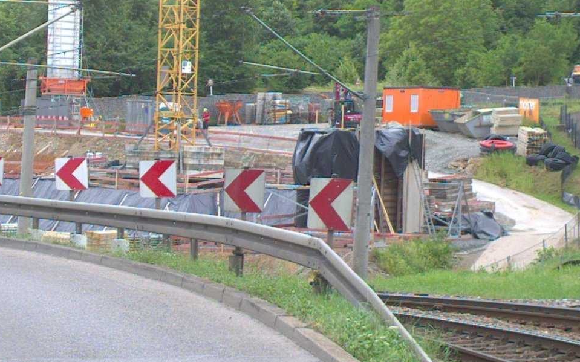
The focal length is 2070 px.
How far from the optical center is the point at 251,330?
1912 cm

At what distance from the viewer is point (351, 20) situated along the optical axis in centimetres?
3143

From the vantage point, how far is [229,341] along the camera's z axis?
18083mm

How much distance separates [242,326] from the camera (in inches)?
766

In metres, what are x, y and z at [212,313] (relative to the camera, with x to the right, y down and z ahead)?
(-0.78, 1.33, 20.97)

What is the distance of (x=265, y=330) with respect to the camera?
19.2 meters

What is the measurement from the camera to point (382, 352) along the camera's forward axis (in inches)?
639

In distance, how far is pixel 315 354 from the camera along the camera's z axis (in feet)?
55.8

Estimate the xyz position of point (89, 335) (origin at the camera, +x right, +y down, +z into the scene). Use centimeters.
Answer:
(-179, 137, 1846)

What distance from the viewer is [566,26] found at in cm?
3277

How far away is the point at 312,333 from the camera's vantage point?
57.7ft
